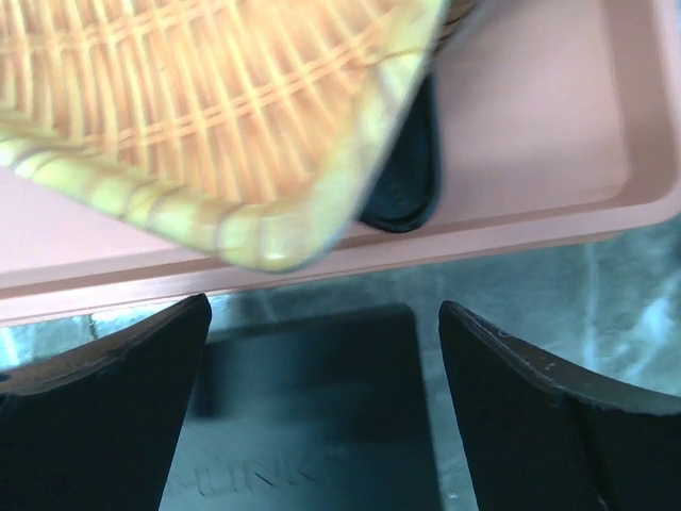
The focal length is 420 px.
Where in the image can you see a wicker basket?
[192, 106]

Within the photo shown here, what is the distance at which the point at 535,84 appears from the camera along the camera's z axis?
0.153 m

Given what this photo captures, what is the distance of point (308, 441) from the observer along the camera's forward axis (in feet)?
0.552

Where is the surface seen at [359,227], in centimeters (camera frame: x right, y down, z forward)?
(0.7, -1.1, 15.1)

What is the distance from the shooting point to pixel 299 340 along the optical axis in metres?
0.168

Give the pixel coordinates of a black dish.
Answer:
(410,181)

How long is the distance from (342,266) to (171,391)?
0.067m

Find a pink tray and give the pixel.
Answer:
[532, 229]

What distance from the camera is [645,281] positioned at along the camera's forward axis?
170 millimetres

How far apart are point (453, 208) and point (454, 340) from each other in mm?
50

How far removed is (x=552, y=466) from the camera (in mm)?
70

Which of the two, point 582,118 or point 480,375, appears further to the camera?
point 582,118

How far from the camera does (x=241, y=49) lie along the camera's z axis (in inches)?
4.31

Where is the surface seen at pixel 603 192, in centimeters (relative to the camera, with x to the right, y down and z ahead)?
(9.7, -2.4, 15.1)

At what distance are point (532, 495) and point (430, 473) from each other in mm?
99

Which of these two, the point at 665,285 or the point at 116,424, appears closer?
the point at 116,424

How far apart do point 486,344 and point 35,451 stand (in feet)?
0.303

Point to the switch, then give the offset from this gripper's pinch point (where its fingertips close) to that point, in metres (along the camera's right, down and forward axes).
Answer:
(309, 425), offset (-0.006, 0.050, 0.019)

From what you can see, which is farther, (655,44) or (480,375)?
(655,44)

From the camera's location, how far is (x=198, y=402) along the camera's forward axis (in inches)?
6.69

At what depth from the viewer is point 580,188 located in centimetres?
15.2
